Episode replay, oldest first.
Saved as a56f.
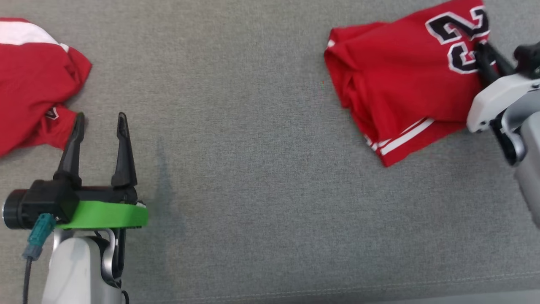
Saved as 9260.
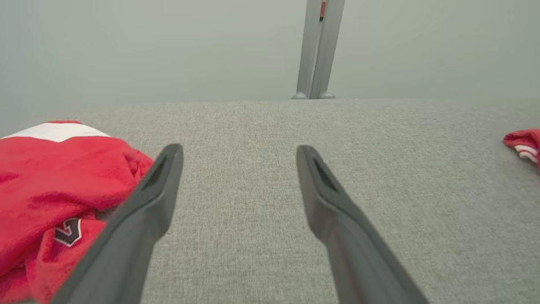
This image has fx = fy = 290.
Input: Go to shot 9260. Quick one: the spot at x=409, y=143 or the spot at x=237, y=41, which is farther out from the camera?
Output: spot at x=237, y=41
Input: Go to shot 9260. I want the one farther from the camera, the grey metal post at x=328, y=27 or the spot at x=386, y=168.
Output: grey metal post at x=328, y=27
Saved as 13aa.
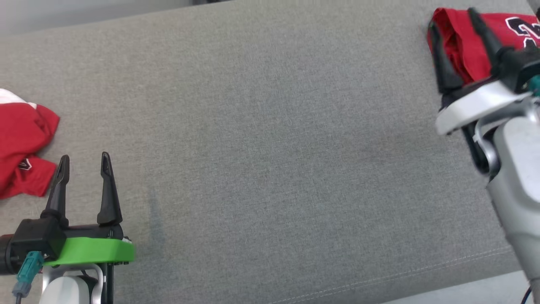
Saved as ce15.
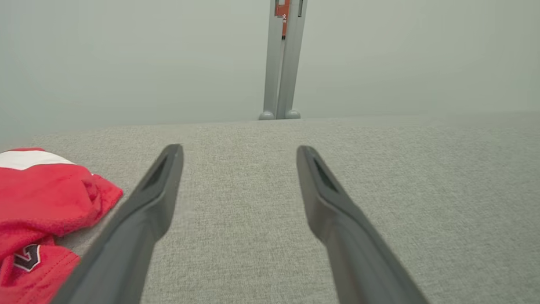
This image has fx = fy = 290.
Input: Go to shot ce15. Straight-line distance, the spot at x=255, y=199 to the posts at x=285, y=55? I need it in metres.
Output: 0.490
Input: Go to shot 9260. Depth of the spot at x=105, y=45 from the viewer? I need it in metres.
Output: 0.562
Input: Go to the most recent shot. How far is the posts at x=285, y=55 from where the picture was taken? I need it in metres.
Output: 0.664
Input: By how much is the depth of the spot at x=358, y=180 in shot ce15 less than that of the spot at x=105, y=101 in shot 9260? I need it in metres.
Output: 0.340
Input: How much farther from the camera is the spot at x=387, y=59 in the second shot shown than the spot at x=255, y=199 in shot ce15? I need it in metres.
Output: 0.428
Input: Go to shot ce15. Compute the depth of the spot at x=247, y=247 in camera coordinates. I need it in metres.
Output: 0.214
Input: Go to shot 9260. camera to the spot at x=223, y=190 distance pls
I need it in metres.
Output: 0.225
